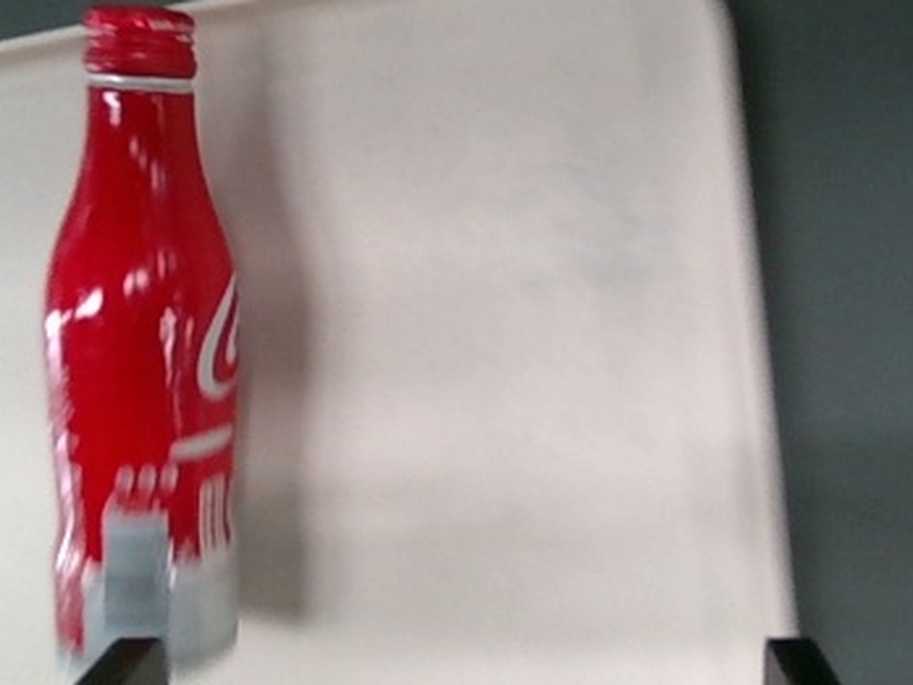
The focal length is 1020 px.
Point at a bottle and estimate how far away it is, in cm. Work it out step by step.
Position in the image: (142, 284)
Endpoints: (45, 335), (234, 335)
Size in the image = 234 - 45 = 189 px
Physical size: about 5.1 cm
Distance from the camera = focal length * physical size / size in the image = 1020 * 5.1 / 189 = 27.5 cm
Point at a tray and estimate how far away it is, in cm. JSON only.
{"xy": [515, 526], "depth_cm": 30.5}
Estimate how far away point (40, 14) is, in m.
0.315
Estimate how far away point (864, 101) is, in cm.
26.6
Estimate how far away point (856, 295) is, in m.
0.275
